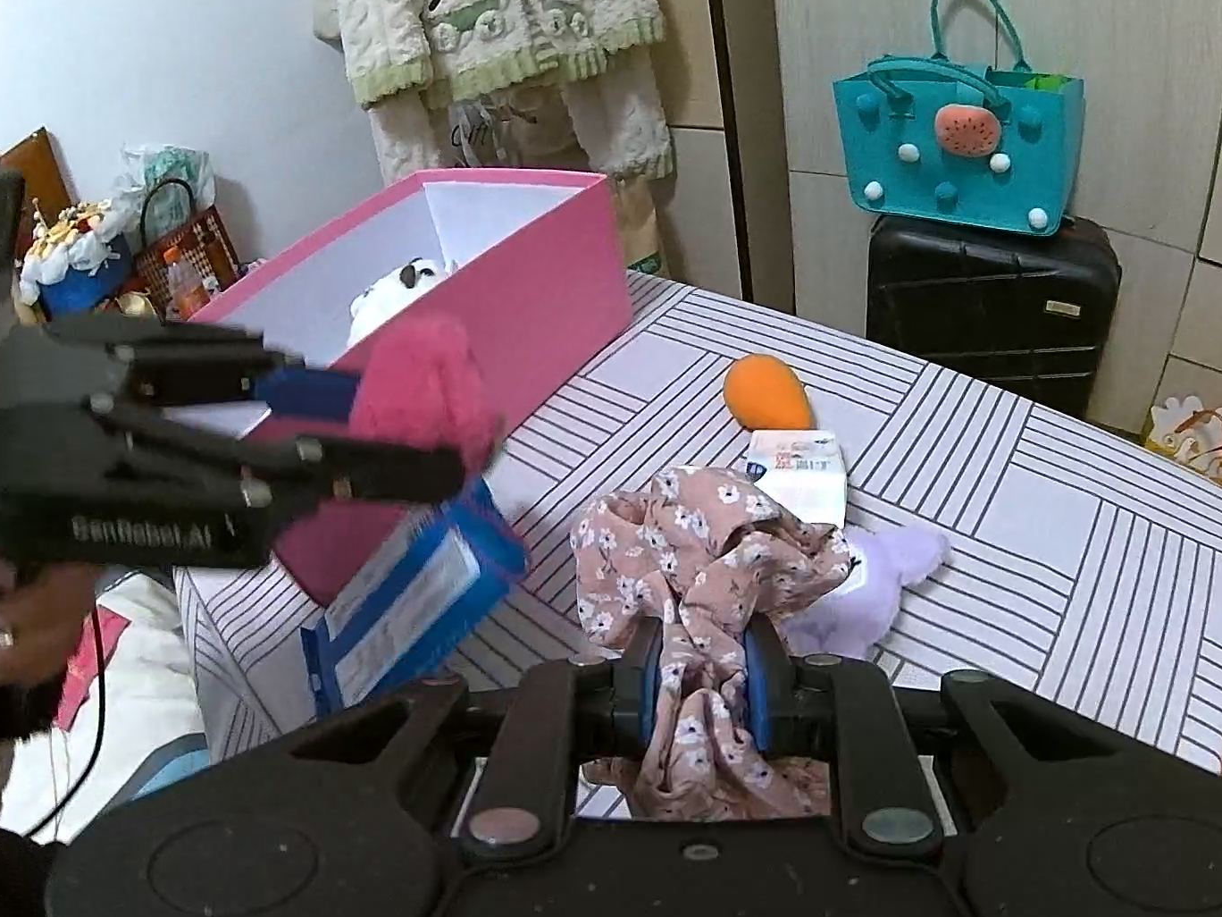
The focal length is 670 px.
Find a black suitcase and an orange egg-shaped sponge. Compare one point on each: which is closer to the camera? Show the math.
Black suitcase: pixel (1009, 309), depth ≈ 77.2 cm
Orange egg-shaped sponge: pixel (765, 394), depth ≈ 32.8 cm
Compare the depths: 32.8 < 77.2
Closer: orange egg-shaped sponge
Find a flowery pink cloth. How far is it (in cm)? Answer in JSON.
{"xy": [697, 551], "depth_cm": 14.6}
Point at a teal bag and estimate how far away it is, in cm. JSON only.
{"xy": [949, 140], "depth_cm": 67.4}
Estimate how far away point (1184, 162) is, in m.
0.671
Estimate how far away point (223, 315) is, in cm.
34.9
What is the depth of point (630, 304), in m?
0.432
